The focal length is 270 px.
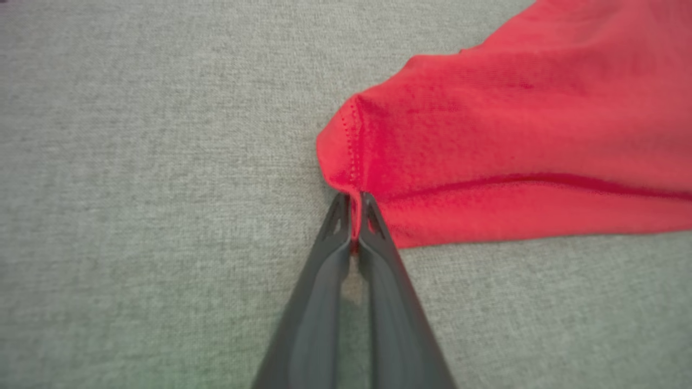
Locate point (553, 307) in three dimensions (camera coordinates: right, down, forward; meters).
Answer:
(0.073, 0.043, 0.090)

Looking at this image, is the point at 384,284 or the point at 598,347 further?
the point at 598,347

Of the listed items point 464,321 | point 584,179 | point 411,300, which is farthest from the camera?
point 584,179

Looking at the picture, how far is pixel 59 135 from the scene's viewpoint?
0.294 feet

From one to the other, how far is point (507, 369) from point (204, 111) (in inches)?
5.45

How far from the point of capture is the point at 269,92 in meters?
0.109

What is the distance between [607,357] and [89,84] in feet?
0.716

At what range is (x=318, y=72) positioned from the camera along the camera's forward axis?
0.118 metres

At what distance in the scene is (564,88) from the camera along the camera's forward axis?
0.118 m

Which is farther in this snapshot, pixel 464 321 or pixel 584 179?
pixel 584 179

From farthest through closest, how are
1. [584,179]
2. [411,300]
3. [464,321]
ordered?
[584,179]
[464,321]
[411,300]

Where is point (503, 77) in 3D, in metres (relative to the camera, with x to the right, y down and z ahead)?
(0.069, -0.047, 0.114)

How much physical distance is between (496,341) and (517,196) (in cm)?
5.4

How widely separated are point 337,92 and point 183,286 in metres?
0.091

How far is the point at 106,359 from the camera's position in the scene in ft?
0.219

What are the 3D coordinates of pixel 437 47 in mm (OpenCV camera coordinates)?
(49, -72, 138)

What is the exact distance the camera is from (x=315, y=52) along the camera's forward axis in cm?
12.3

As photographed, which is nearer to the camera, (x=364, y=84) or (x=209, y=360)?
(x=209, y=360)

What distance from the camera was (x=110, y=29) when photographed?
115mm

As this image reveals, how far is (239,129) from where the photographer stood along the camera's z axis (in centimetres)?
10.0

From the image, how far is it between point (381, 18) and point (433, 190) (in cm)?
10.4

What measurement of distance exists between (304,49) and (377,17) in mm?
50

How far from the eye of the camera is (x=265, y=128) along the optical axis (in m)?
0.102
